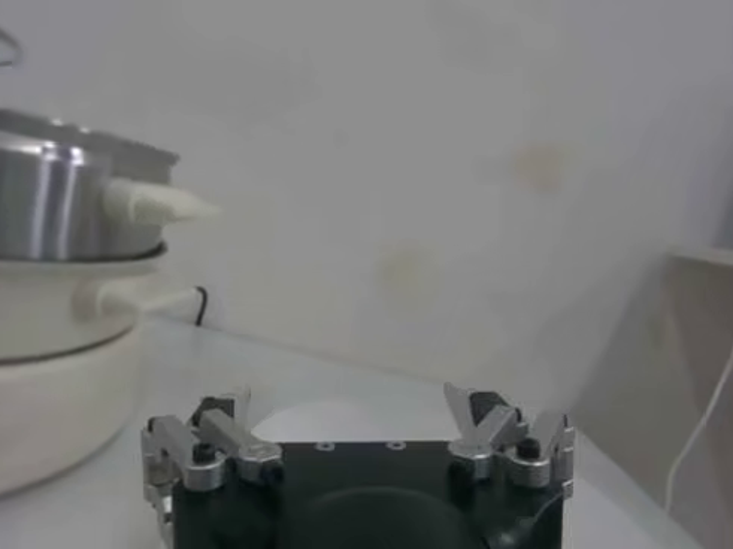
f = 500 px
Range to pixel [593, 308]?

About 693 millimetres

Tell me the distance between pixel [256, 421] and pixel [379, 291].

About 285 millimetres

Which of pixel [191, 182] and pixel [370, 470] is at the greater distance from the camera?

Pixel [191, 182]

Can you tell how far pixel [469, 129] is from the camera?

About 654 millimetres

